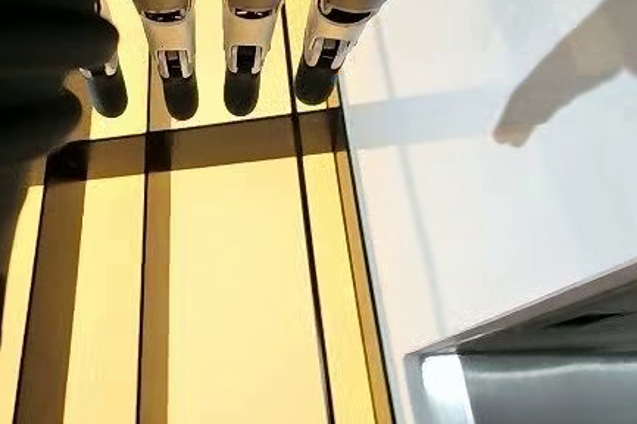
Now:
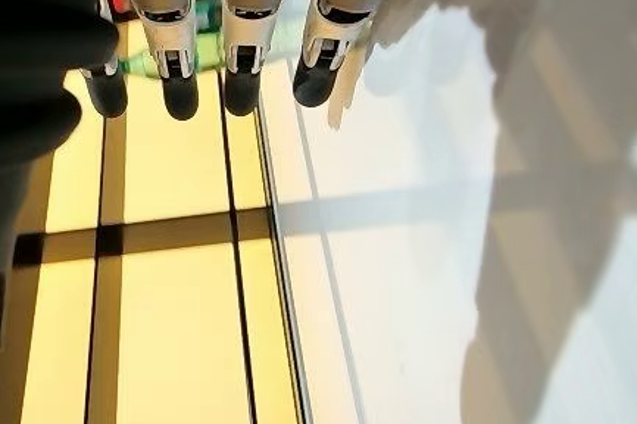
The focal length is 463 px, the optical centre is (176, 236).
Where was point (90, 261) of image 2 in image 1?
[139, 177]
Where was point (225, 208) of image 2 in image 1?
[287, 112]
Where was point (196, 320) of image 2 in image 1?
[255, 240]
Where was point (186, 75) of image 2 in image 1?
on the gripper
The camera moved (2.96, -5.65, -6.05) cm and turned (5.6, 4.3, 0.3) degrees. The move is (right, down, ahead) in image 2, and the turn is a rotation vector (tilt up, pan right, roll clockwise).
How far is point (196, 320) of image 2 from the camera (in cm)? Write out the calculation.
Match in image 1: (255, 240)
Lens distortion: small
Corrected for the turn = (255, 240) rotated by (-5.6, -4.3, -0.3) degrees = (220, 285)
Disparity in y = 285 − 320 = -35 px
Pixels from centre = 285 − 236 = 49 px
Depth = (focal length × move down − pixels from centre × move ahead) ÷ disparity = (463 × (-5.65) − 49 × (-6.05)) ÷ (-35) = (-2615.95 − (-296.45)) ÷ (-35) = -2319.5 ÷ (-35) = 66.3 cm
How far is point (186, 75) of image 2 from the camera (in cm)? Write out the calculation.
Match in image 1: it moves with the camera, so can't triangulate
Estimated depth ≈ 14.5 cm
